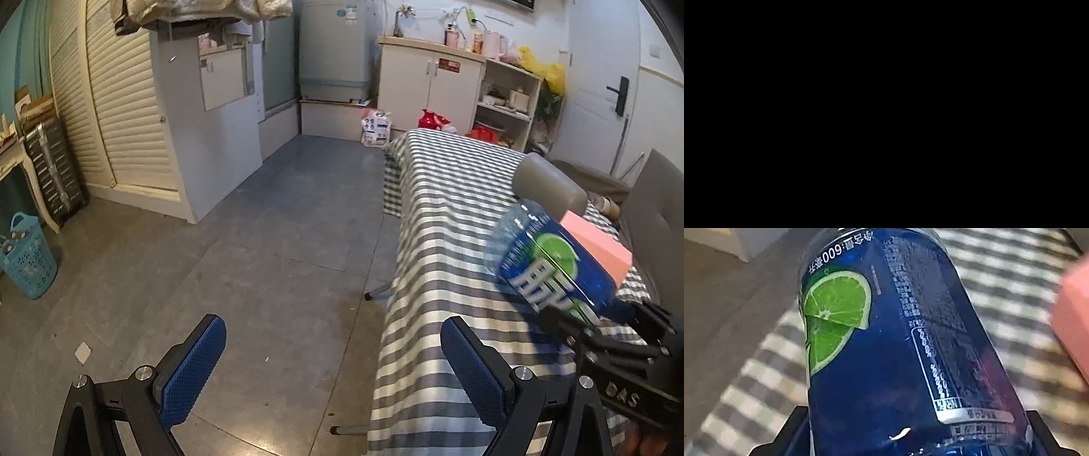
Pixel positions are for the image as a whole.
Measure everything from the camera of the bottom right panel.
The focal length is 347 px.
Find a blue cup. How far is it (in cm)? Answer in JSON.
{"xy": [901, 361], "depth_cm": 8.4}
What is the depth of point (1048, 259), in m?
0.21
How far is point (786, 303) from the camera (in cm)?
95.0
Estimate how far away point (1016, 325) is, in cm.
17.3
